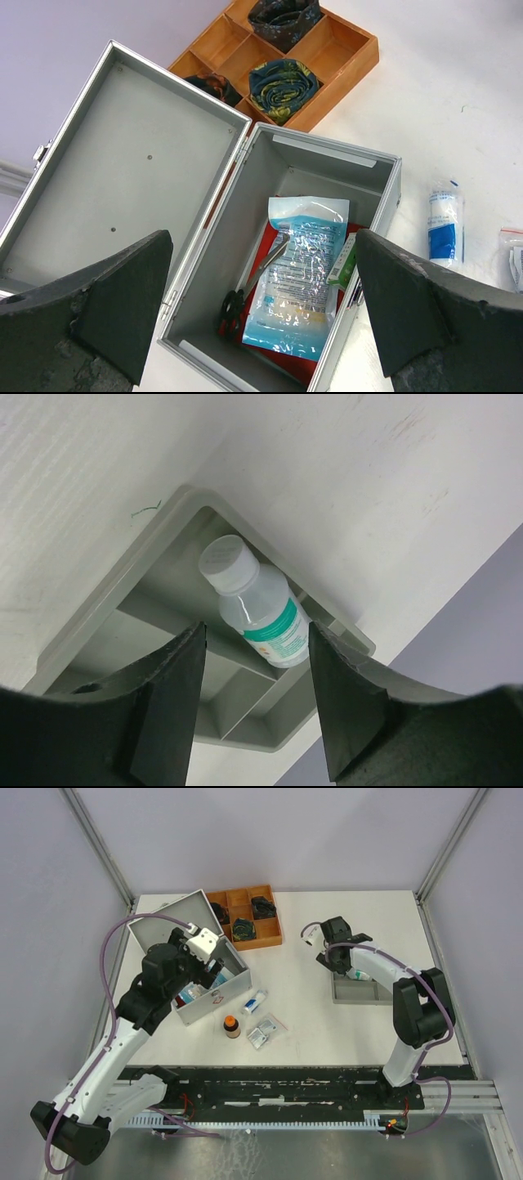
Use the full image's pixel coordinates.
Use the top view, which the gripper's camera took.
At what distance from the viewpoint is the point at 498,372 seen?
6.1 centimetres

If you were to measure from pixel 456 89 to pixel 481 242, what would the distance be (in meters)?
0.194

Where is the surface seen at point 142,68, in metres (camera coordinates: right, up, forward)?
(-0.130, 0.132, 0.330)

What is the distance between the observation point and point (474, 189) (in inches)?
14.08

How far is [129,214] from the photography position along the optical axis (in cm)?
34.0

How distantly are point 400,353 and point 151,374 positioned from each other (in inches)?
17.14

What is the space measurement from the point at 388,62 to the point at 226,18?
0.281 metres

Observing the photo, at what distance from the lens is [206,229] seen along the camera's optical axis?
13.19 inches

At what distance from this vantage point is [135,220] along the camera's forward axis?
0.342 m

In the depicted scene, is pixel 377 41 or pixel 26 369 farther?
pixel 377 41

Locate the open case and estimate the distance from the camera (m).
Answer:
(326, 167), 0.380 m

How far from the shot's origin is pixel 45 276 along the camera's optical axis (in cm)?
31.2

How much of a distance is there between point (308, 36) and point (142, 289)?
1.454ft

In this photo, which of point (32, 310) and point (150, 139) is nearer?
point (32, 310)

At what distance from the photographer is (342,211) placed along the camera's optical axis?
14.26 inches

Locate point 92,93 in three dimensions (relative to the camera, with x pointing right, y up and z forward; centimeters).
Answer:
(-17.0, 10.0, 30.9)

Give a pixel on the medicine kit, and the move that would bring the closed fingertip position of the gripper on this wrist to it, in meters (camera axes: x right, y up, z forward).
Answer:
(123,163), offset (-0.150, 0.053, 0.189)

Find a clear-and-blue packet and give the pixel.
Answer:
(298, 279)

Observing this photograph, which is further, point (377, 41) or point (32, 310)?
point (377, 41)

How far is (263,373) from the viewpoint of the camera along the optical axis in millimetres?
333

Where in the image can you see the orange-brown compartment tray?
[347,61]
